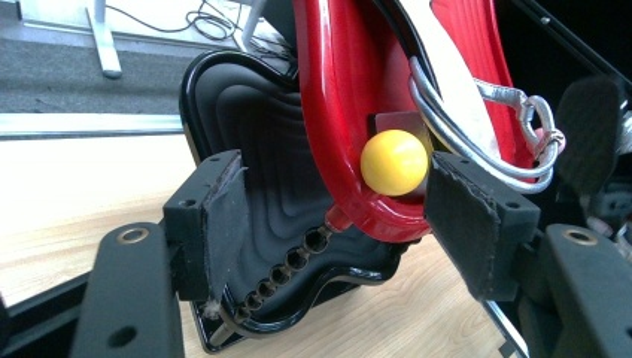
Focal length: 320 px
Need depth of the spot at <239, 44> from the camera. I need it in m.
1.975 meters
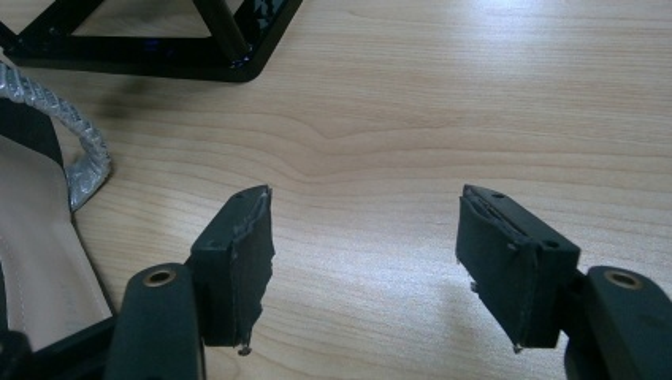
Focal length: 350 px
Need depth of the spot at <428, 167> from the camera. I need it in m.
0.170 meters
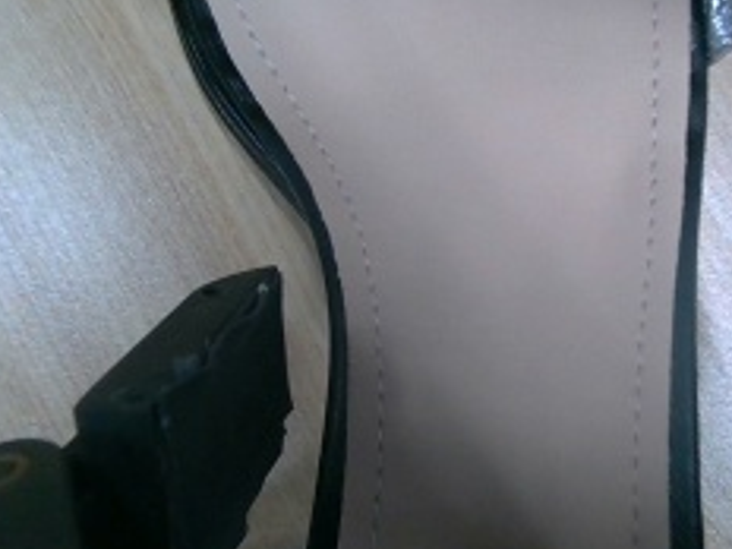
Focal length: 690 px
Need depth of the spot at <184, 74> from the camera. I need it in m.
0.125 meters
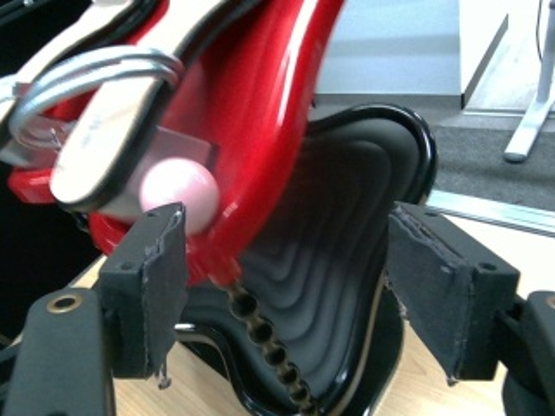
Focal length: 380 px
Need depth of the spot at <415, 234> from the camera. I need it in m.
0.090 meters
